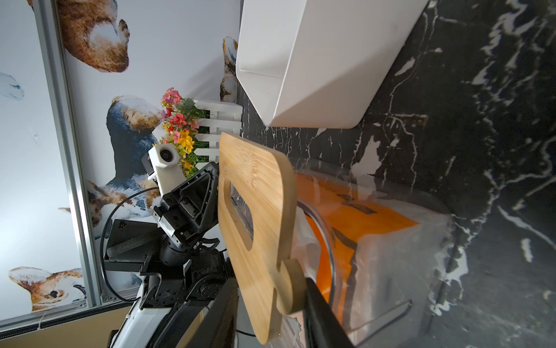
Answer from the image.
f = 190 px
The range from the camera to the white bin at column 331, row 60 is 5.3 inches.
The up/down move of the end effector in its own frame that lines it up with the white bin is 3.7 inches up.
The lateral correction needed for the white bin is to the right.
